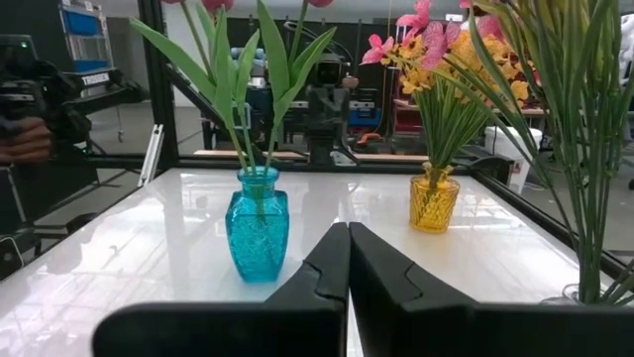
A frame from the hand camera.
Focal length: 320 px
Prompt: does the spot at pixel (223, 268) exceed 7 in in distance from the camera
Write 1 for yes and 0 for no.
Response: 1

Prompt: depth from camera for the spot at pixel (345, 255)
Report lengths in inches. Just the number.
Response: 3.1

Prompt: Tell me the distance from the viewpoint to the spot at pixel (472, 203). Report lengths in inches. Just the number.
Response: 23.9

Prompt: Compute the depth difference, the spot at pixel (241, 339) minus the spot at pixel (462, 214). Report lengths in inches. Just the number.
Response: -20.6

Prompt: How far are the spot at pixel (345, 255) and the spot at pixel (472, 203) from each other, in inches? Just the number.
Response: 23.6

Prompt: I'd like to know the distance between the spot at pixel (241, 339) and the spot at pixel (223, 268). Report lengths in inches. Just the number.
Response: 15.1

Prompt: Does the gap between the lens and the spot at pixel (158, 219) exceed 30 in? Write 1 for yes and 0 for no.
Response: 0

